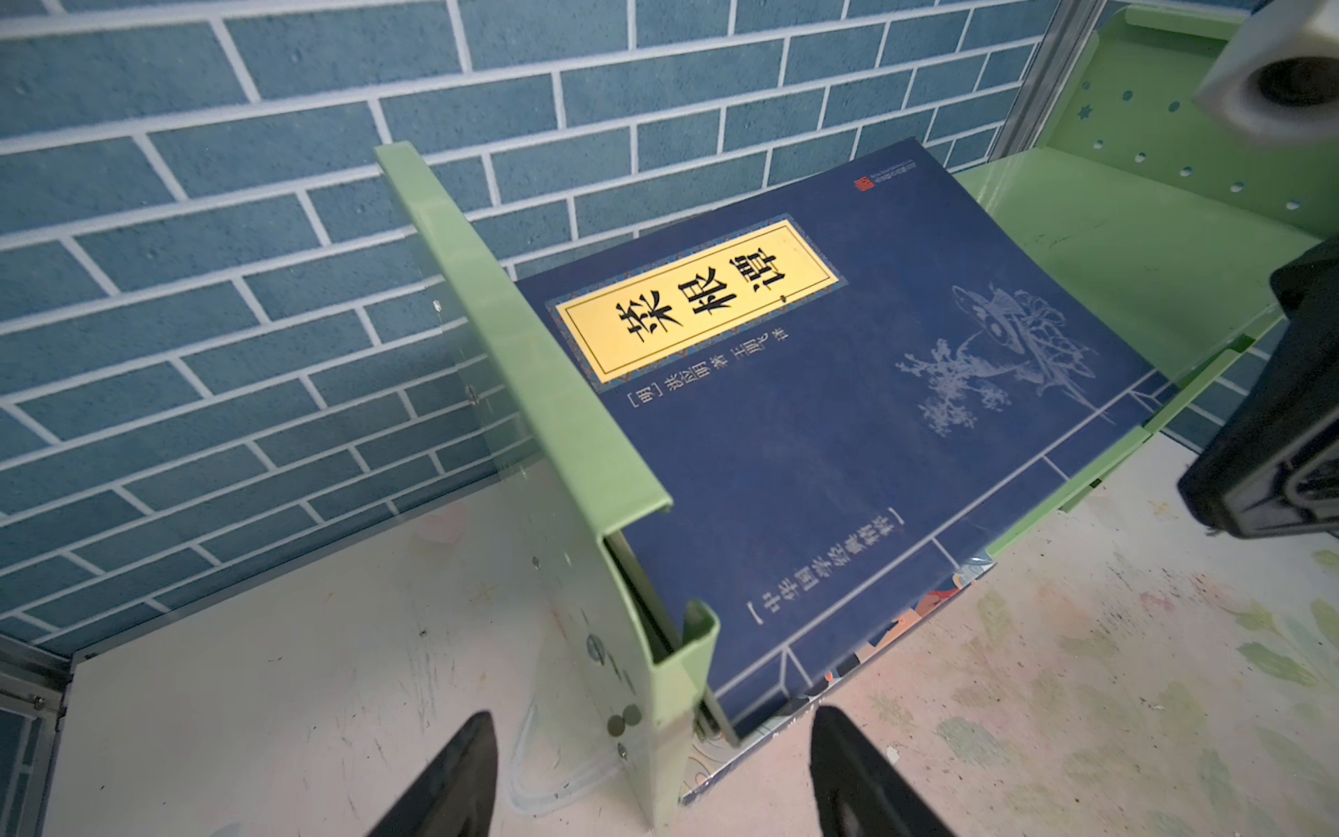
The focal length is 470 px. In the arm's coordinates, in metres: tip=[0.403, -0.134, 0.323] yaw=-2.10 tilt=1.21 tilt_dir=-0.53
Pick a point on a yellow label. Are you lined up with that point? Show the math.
Yellow label: at (644, 318)
Spot straight below the gripper: (647, 730)
Gap right in the image: about -0.001 m
Gap up in the image: about 0.114 m
Image right, in the arm's axes = (cos(yaw), sin(yaw)) = (cos(-2.10), sin(-2.10)) = (-0.505, -0.863)
Image up, in the arm's axes = (-sin(yaw), cos(yaw)) = (0.863, -0.505)
Move = gap right * image right + gap up * image up = -0.001 * (-0.505, -0.863) + 0.114 * (0.863, -0.505) = (0.099, -0.057) m
Goal = tip + move = (0.403, -0.134) + (0.099, -0.057) = (0.502, -0.191) m
Distance to move = sqrt(0.099^2 + (-0.057)^2) = 0.114 m
Lined up (within 0.02 m)? 0.114 >= 0.02, so no
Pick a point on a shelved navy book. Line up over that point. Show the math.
Shelved navy book: at (858, 385)
Spot straight below the gripper: (647, 730)
Gap right in the image: about 0.069 m
Gap up in the image: about 0.094 m
Image right, in the arm's axes = (cos(yaw), sin(yaw)) = (cos(-2.10), sin(-2.10)) = (-0.505, -0.863)
Image up, in the arm's axes = (-sin(yaw), cos(yaw)) = (0.863, -0.505)
Move = gap right * image right + gap up * image up = 0.069 * (-0.505, -0.863) + 0.094 * (0.863, -0.505) = (0.046, -0.107) m
Goal = tip + move = (0.403, -0.134) + (0.046, -0.107) = (0.449, -0.241) m
Distance to move = sqrt(0.046^2 + (-0.107)^2) = 0.116 m
Lined up before the move (within 0.02 m)? 0.116 >= 0.02, so no
